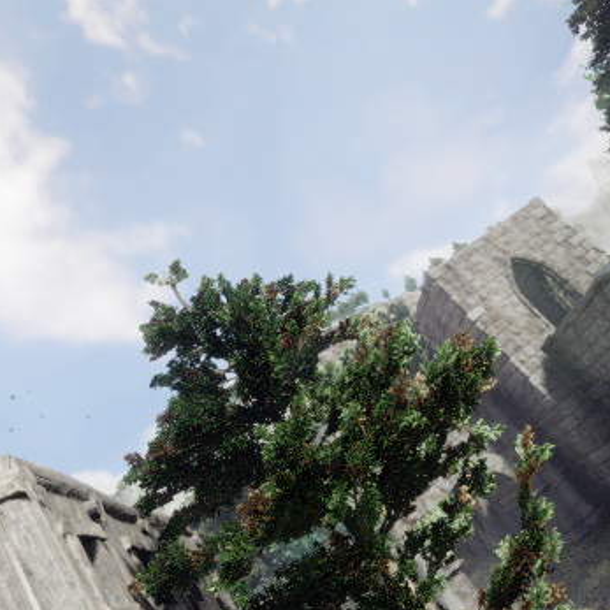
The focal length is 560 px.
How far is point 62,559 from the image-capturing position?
238 inches

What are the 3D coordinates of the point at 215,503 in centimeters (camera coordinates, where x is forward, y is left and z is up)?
(917, 141, -305)

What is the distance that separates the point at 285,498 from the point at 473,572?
25.7 m

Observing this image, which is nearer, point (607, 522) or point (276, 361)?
point (276, 361)

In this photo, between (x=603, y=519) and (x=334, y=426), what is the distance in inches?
593

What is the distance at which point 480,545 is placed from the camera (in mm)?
30108

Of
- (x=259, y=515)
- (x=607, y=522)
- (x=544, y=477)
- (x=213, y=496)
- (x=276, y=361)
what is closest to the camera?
(x=259, y=515)

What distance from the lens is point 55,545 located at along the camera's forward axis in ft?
20.0

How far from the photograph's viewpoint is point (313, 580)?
7277mm

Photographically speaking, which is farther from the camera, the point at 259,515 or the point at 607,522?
the point at 607,522

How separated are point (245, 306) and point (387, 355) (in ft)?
6.51

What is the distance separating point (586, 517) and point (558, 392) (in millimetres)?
4259

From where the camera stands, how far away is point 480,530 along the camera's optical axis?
29158 mm

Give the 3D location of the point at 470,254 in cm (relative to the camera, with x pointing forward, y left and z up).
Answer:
(2152, -634, 206)

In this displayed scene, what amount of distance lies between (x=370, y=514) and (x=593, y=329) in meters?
13.3

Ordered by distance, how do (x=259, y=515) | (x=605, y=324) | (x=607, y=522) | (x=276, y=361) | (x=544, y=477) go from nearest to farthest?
(x=259, y=515), (x=276, y=361), (x=605, y=324), (x=607, y=522), (x=544, y=477)

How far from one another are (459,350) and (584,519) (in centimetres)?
1583

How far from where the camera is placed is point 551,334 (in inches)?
736

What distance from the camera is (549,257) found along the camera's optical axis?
70.1ft

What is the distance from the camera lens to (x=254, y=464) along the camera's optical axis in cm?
838

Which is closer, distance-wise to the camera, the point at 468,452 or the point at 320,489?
the point at 320,489

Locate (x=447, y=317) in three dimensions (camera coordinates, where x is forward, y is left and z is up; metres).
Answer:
(21.87, -5.49, -0.36)

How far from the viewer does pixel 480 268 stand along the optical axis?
21236 mm
